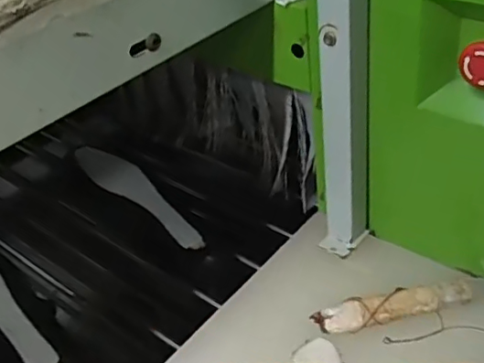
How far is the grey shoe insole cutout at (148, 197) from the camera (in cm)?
69.1
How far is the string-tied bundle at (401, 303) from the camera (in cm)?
52.3
